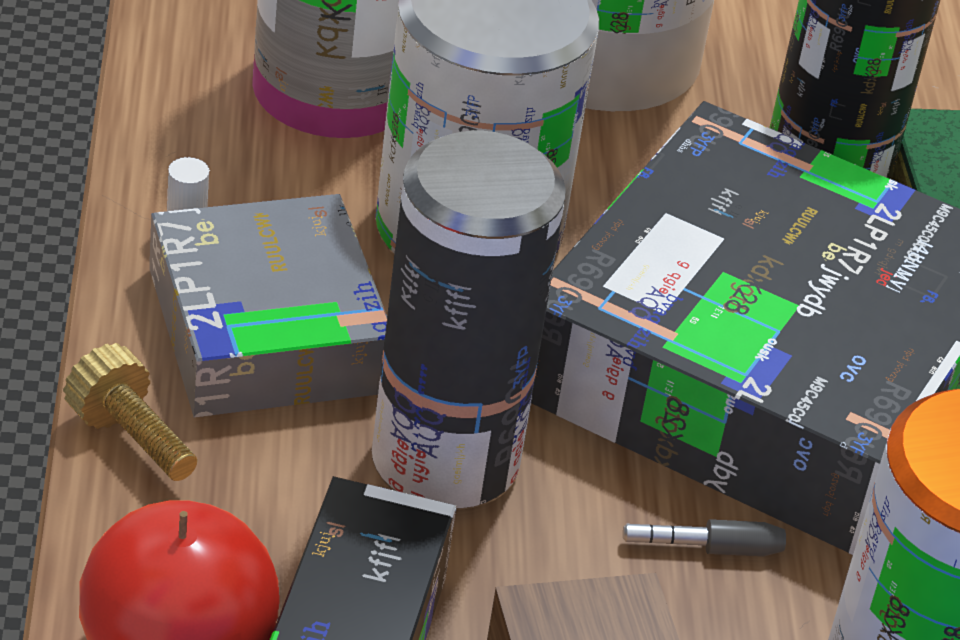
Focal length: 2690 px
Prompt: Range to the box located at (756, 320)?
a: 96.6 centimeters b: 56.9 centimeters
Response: a

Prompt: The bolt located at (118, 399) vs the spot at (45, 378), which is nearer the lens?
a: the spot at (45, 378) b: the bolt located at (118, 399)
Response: b

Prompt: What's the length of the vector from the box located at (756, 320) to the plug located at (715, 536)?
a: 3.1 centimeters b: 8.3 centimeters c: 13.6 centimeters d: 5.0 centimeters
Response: b

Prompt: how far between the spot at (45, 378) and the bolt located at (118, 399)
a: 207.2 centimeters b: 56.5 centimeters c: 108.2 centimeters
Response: c

